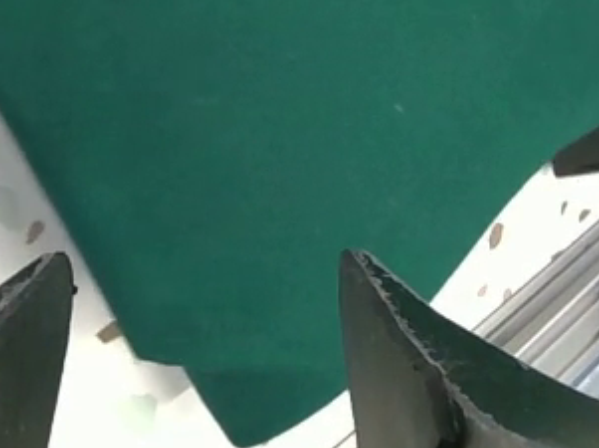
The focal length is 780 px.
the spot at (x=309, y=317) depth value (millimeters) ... 266
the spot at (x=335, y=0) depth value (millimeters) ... 236
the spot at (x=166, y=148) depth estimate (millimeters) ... 217
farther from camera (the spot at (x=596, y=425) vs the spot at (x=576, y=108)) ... spot at (x=576, y=108)
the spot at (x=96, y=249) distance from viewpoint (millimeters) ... 216
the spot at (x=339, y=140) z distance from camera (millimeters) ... 253
